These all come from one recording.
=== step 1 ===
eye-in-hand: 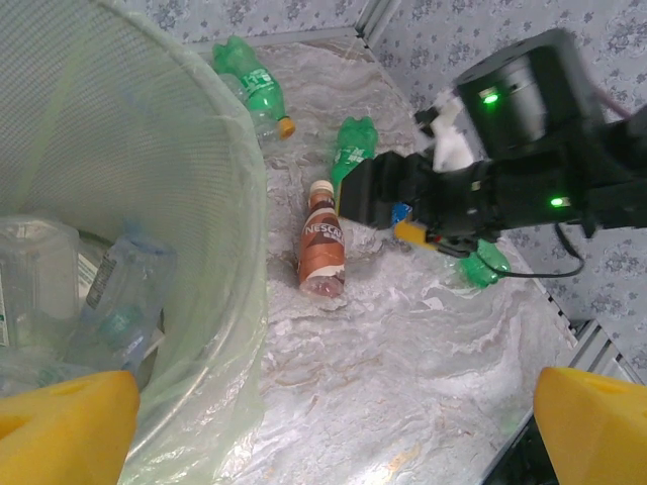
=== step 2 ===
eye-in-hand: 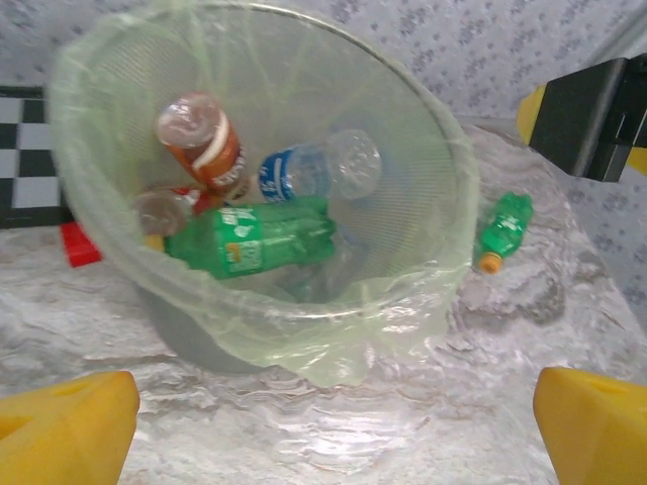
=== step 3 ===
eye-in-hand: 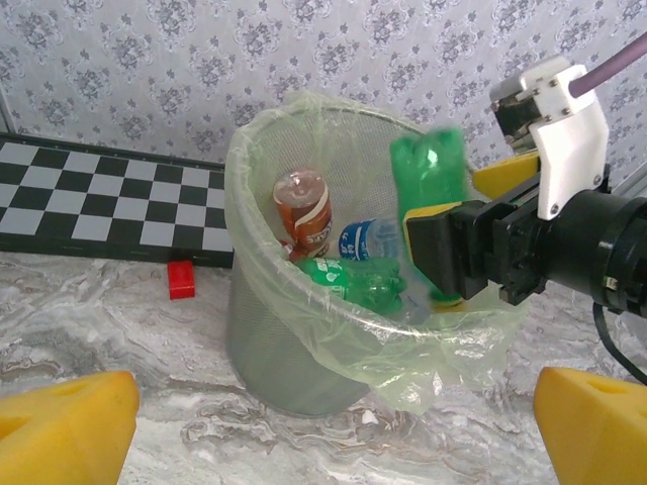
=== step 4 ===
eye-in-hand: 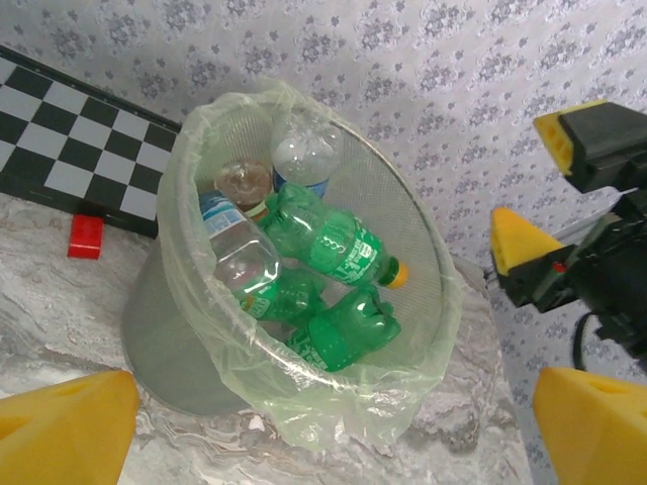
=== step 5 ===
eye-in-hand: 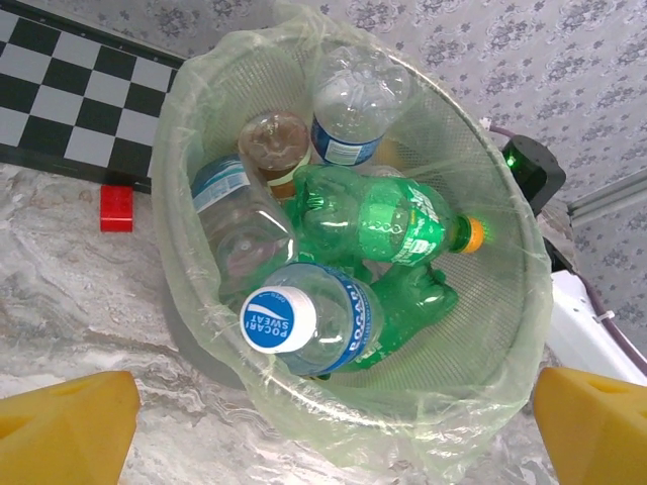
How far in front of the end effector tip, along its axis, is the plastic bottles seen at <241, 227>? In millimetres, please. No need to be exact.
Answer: 122
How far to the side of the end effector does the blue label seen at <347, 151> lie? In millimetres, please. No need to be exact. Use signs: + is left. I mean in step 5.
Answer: -10
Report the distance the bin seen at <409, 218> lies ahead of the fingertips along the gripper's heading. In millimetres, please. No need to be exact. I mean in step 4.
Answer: 323
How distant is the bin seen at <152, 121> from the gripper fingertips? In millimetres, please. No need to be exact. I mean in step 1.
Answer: 217
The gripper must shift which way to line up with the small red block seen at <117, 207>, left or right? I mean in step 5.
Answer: left
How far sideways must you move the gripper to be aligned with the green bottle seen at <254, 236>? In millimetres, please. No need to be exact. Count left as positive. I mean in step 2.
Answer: 64
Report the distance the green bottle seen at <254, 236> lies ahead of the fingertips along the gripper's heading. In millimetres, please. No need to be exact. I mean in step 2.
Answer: 222
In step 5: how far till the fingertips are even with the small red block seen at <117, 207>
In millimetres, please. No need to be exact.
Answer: 334
